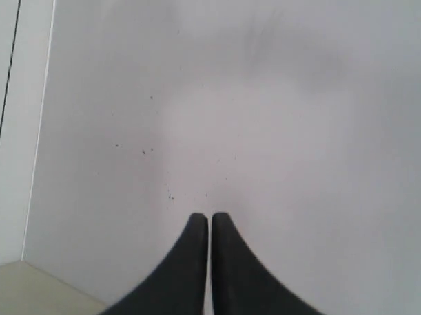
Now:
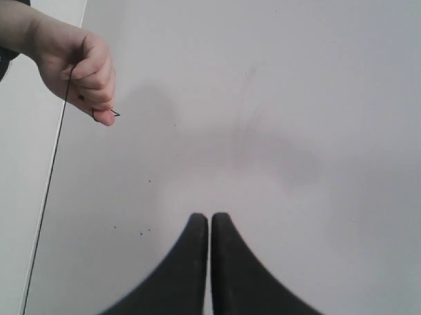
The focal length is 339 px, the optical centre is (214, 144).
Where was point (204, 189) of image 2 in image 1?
[209, 107]
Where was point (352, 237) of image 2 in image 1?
[370, 159]
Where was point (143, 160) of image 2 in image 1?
[143, 75]
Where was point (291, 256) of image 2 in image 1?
[301, 178]
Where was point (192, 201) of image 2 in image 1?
[197, 120]
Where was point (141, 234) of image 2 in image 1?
[144, 153]
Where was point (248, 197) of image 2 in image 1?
[257, 116]
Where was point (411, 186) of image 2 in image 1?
out of view
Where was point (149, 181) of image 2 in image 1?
[151, 98]
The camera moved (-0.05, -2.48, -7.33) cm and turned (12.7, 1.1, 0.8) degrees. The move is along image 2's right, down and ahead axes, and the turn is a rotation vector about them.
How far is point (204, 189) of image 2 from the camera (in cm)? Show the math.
In image 1: (209, 107)
Lens distortion: small
Without the rotation = (209, 107) rotated by (-12.7, -1.1, -0.8) degrees = (202, 183)
Parallax in y = 183 - 189 = -6 px, too small to triangulate
Depth by eye ≈ 88.4 cm
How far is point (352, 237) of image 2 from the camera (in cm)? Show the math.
In image 1: (370, 159)
Lens distortion: small
Without the rotation = (370, 159) rotated by (-12.7, -1.1, -0.8) degrees = (368, 234)
Parallax in x = 368 - 352 = 16 px
Pixels from centre = 368 - 214 = 154 px
Depth = (focal length × move right - pixels from centre × move ahead) / parallax = (339 × (-0.05) - 154 × (-7.33)) / 16 = (-16.95 - (-1128.82)) / 16 = 1111.87 / 16 = 69.5 cm
